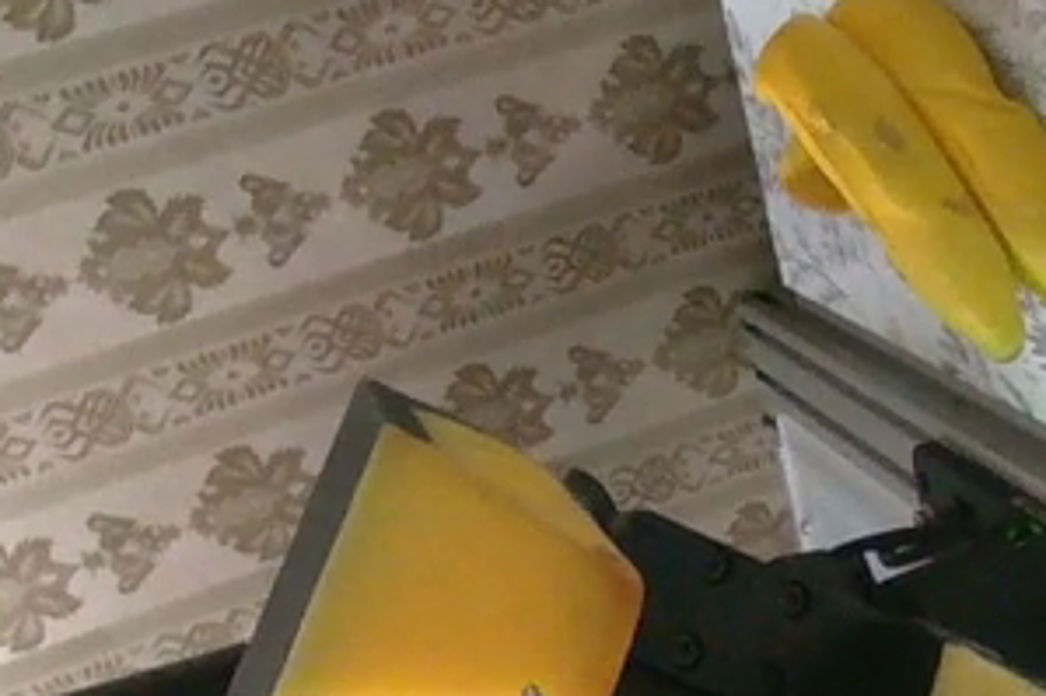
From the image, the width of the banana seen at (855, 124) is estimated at 3.1 centimeters.
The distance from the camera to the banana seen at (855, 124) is 42.5 centimeters.
